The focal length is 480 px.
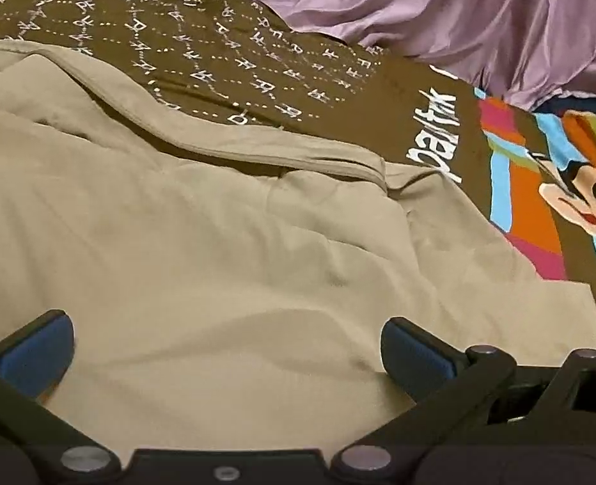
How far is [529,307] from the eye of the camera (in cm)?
28.1

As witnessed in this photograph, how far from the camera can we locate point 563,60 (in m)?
1.139

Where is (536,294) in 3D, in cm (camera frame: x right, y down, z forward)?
(16.4, 3.8, 29.7)

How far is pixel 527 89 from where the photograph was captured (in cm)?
115.1

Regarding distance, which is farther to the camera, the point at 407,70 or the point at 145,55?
the point at 407,70

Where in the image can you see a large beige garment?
(107, 226)

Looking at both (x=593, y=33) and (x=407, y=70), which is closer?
(x=407, y=70)

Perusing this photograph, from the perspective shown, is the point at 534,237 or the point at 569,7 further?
the point at 569,7

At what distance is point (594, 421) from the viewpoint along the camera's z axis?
0.062m

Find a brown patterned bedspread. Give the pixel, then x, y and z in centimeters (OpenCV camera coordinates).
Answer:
(196,47), at (-13.4, -26.6, 60.2)

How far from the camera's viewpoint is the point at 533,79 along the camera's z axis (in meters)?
1.163

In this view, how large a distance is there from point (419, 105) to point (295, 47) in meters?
0.236

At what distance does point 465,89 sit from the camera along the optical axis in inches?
37.13

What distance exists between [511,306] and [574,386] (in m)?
0.220

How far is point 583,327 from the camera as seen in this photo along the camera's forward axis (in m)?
0.277

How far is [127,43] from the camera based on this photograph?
53.3 cm

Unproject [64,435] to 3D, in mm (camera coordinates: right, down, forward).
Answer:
(-32, 29, 59)

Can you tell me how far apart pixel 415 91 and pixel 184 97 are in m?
0.490

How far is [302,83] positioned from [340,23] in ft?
1.407
